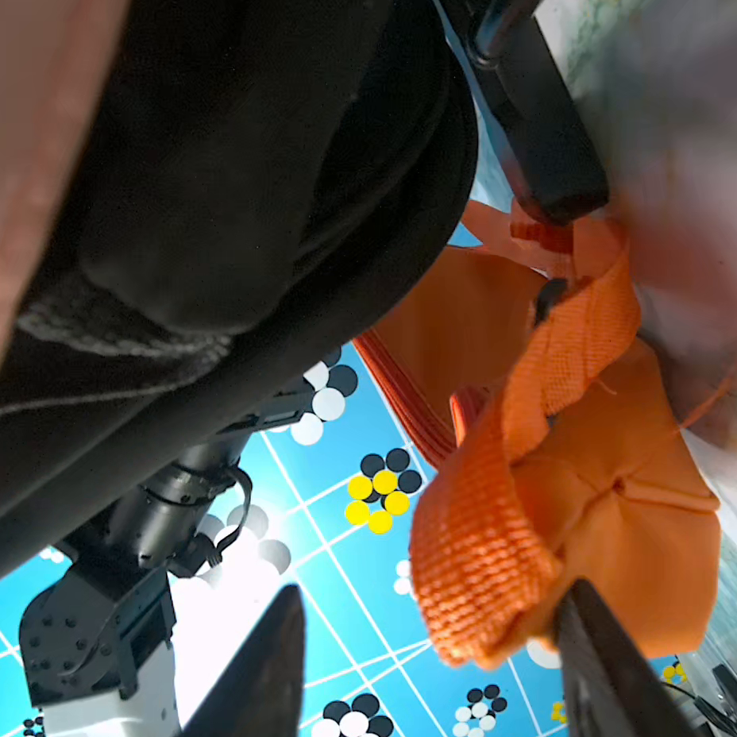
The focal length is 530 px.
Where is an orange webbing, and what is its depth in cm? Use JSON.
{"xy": [485, 566], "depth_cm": 9.5}
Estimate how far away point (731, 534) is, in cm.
24.1
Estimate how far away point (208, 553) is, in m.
0.377
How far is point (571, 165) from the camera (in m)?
0.185
